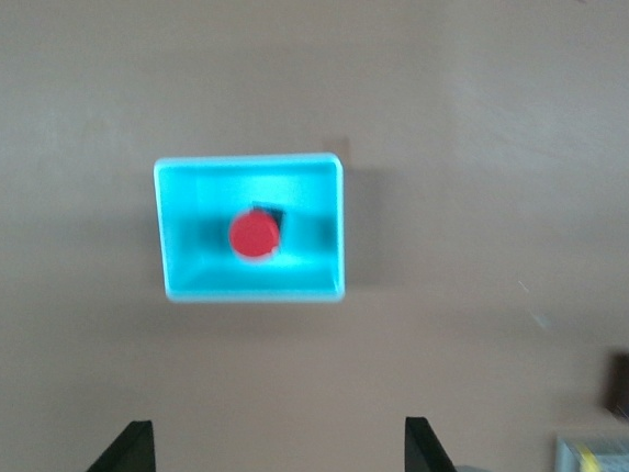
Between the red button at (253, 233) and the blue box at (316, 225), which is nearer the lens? The red button
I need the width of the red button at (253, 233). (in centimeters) 4cm
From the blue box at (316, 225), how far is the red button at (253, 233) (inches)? 4in
